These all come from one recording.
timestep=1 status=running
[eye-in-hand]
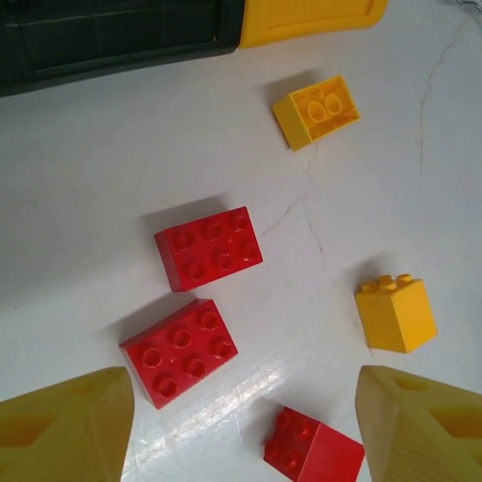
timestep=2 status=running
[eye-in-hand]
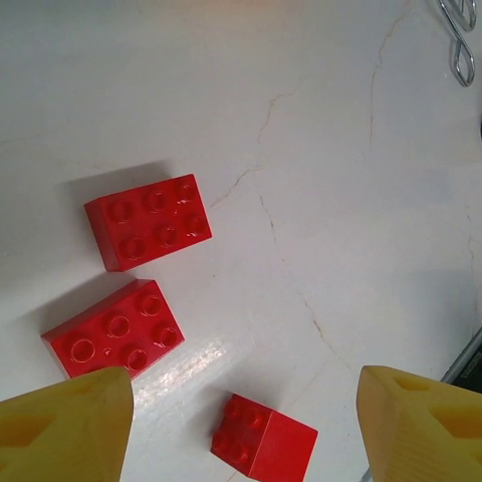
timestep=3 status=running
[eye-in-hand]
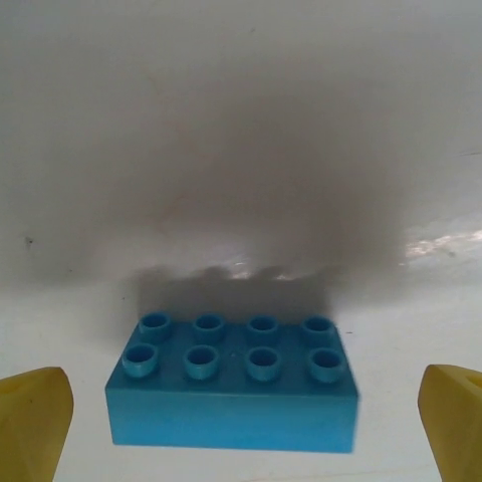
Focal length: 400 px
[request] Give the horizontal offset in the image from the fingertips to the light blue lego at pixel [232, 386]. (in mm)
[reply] left by 3 mm
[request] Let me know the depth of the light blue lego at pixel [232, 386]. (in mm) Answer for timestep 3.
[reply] 98 mm
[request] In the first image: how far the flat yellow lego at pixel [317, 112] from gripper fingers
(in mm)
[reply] 197 mm
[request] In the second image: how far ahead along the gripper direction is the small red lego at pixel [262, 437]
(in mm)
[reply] 58 mm
